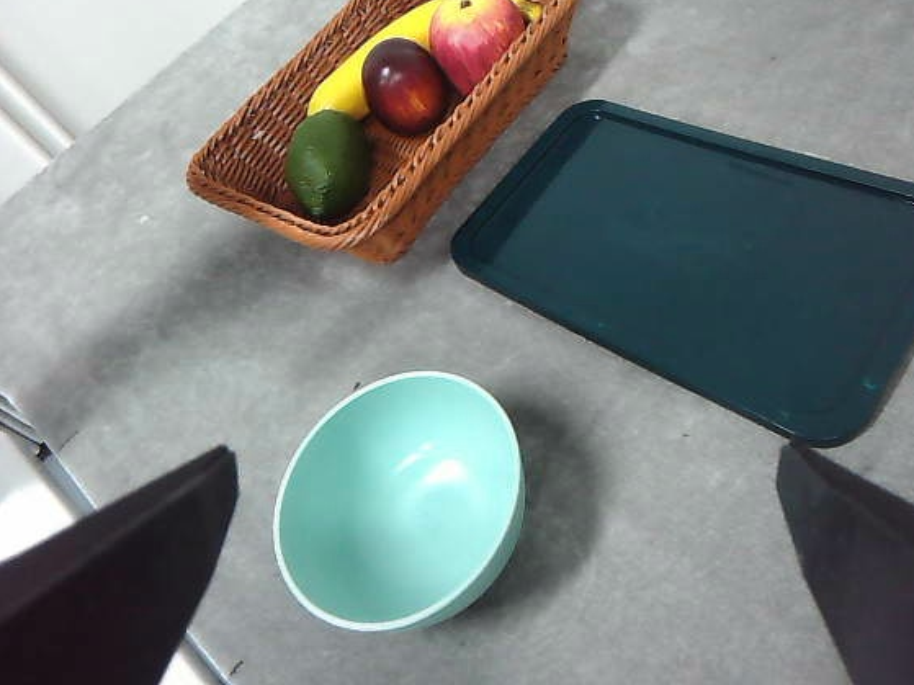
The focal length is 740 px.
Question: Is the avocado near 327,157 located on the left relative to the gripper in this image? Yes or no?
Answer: yes

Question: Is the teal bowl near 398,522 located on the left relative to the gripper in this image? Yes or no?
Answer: yes

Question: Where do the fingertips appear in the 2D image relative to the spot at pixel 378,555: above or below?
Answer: The fingertips appear above the spot at pixel 378,555 in the 2D image.

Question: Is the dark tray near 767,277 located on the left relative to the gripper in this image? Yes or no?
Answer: no

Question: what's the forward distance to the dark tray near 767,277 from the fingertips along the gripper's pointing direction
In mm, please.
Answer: Looks like 271mm.

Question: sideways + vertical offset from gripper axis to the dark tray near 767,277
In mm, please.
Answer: The gripper should go 141mm to the right and 66mm down.

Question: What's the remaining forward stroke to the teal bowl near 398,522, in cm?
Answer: Something like 20.8cm.

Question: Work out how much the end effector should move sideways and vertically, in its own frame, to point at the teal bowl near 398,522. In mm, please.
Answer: Go 57mm to the left and 178mm down.

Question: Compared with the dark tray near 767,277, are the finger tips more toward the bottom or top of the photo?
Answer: The finger tips are closer to the bottom edge than the dark tray near 767,277.

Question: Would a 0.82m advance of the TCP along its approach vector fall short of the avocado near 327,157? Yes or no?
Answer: no

